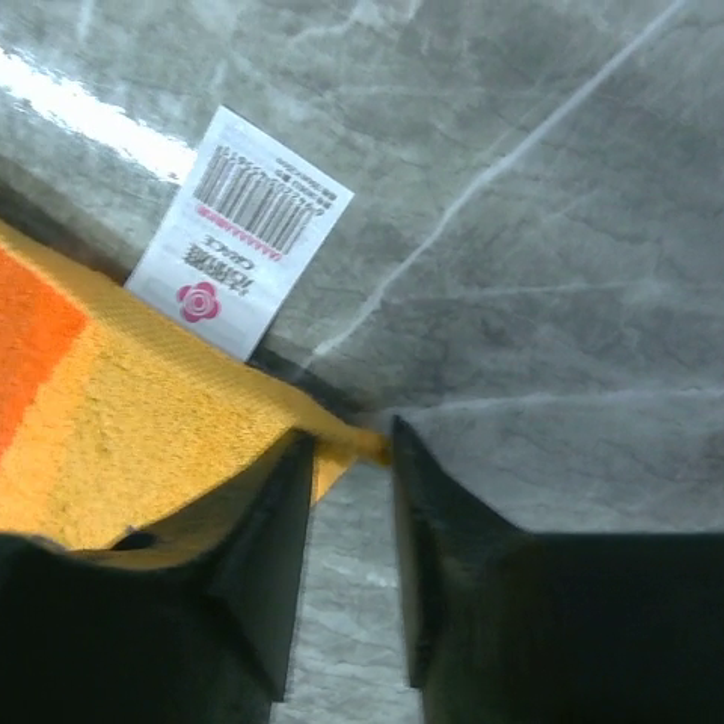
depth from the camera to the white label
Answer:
roughly 12 cm
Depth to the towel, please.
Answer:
roughly 15 cm
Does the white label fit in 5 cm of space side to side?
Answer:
yes
